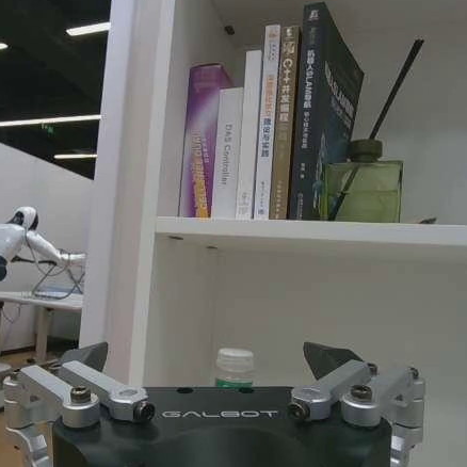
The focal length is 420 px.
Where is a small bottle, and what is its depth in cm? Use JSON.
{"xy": [234, 363], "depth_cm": 44.5}
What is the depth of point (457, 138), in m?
0.57
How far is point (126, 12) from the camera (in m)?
0.79
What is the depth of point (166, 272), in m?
0.50
